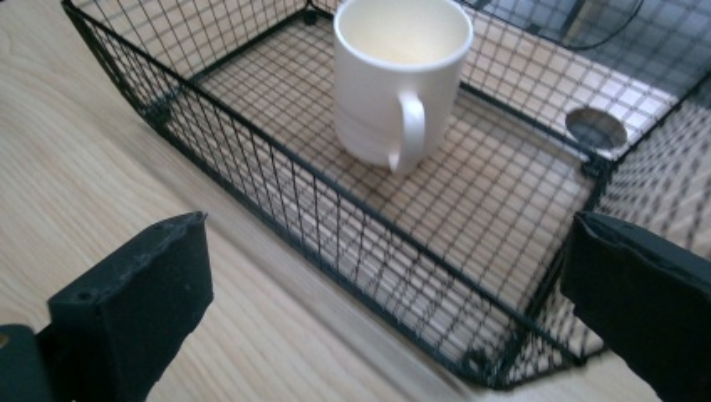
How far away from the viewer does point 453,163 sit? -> The camera sees point 453,163 at a depth of 28.0 cm.
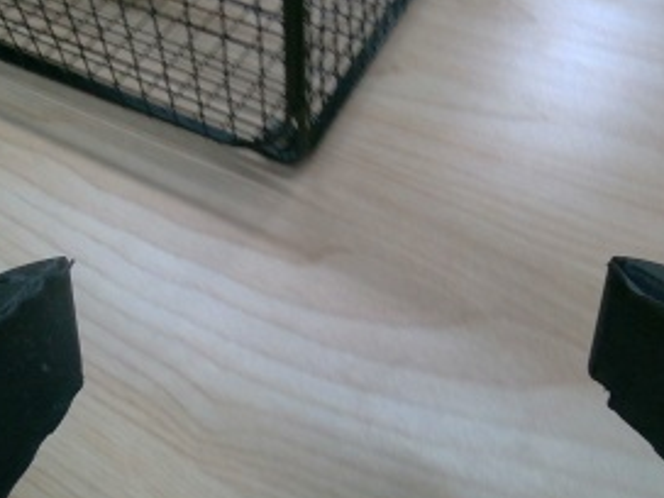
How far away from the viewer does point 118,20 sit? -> The camera sees point 118,20 at a depth of 24.2 cm.
